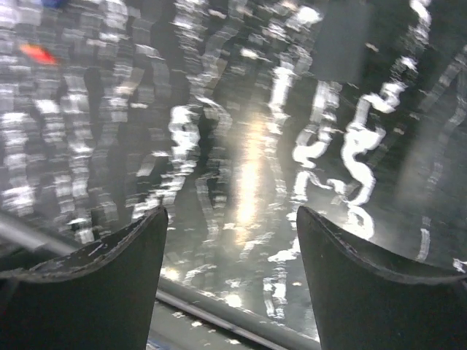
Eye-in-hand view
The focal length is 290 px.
the orange-tipped battery located at (34, 51) horizontal side vs hand: Left.
remaining fingertip advance to the orange-tipped battery located at (34, 51): 11in.
